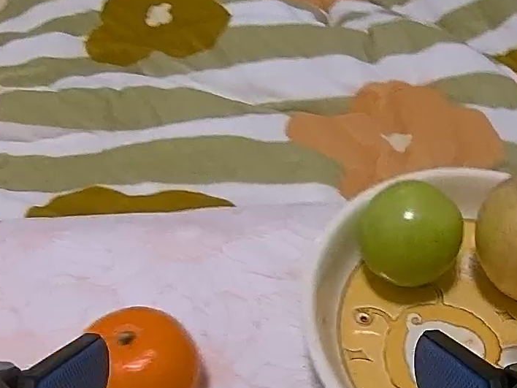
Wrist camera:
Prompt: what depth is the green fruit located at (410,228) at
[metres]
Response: 0.268 metres

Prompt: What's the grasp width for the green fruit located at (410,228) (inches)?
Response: 2.2 inches

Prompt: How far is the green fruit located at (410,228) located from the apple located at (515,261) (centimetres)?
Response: 5.7 centimetres

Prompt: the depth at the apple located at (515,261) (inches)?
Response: 9.8 inches

